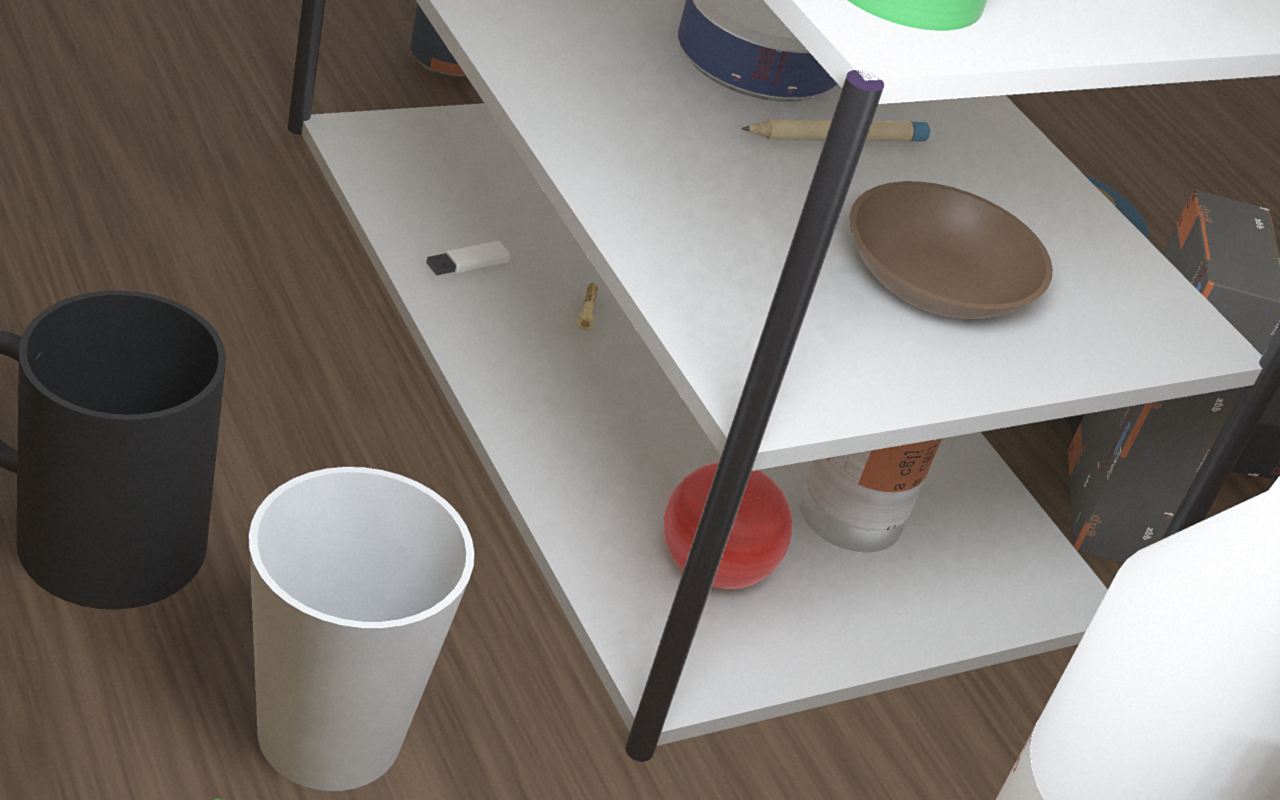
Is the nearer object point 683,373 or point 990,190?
point 683,373

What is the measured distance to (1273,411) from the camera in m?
1.07

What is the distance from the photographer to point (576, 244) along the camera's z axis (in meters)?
1.09

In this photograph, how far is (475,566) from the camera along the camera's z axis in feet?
2.94

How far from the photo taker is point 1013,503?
1002mm

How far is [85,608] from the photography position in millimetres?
826

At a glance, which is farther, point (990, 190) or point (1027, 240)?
point (990, 190)

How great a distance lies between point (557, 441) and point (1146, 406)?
0.956 ft

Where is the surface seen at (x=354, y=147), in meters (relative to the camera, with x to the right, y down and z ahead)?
(-0.167, -0.148, 1.120)

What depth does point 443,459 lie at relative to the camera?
94.7cm

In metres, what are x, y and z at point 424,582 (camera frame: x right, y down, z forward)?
(-0.088, 0.074, 0.778)

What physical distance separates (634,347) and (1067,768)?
44.7 cm

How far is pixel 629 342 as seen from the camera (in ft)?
3.40

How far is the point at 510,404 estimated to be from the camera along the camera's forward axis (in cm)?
97.5

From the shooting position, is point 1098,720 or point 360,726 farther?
point 360,726

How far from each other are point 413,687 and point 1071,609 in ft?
1.19

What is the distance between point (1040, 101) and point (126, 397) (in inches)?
29.88
